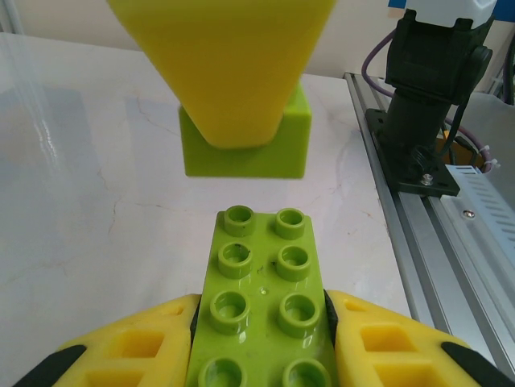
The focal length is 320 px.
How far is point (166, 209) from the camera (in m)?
0.264
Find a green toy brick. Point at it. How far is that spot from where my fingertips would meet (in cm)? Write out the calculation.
Where the fingertips would meet: pixel (263, 311), depth ≈ 9.4 cm
Green toy brick: pixel (261, 334), depth ≈ 7.2 cm
Forward = object depth - fingertip depth = 7.2 - 9.4 = -2.2 cm
Right of the fingertips ≈ -0.1 cm
Down from the fingertips ≈ -0.3 cm
Distance = √(forward² + right² + down²) = √((-2.2)² + (-0.1)² + (-0.3)²) = 2.2 cm
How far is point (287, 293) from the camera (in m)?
0.082
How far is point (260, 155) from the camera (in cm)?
8.2
